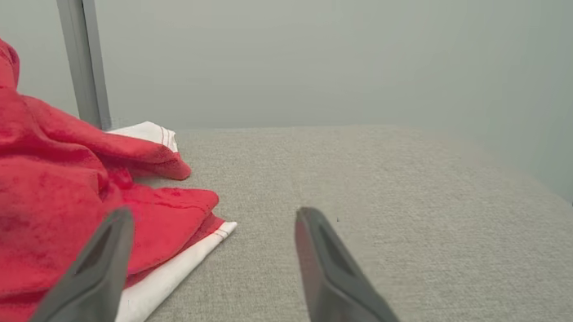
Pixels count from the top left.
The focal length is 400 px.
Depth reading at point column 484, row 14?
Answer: ~0.741 metres
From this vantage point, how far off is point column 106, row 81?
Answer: ~0.664 metres
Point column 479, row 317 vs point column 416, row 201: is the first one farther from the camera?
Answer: no
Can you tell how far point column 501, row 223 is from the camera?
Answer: ~0.325 metres
